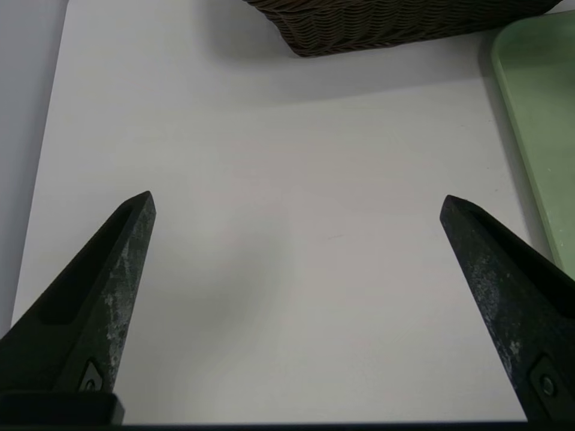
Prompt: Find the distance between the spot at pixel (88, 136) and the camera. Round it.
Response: roughly 15 inches

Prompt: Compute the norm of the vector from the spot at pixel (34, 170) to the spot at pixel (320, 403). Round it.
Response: roughly 14 inches

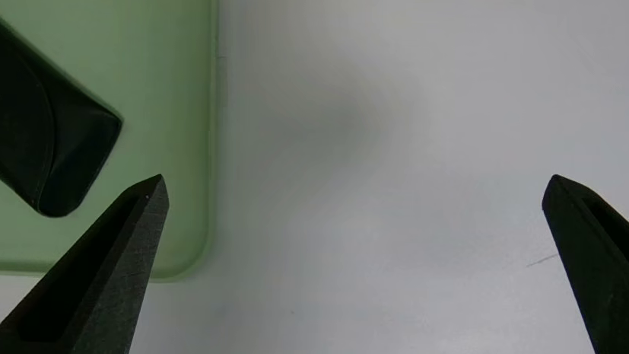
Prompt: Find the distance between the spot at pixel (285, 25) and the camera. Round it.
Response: roughly 12 inches

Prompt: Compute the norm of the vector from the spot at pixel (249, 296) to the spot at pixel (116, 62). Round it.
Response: roughly 7 inches

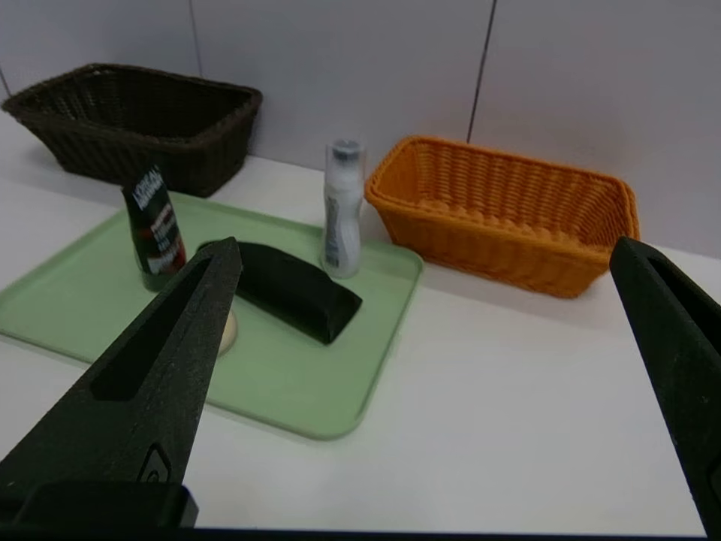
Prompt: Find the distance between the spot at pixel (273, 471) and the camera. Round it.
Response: roughly 14 inches

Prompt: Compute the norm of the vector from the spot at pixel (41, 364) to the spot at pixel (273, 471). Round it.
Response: roughly 9 inches

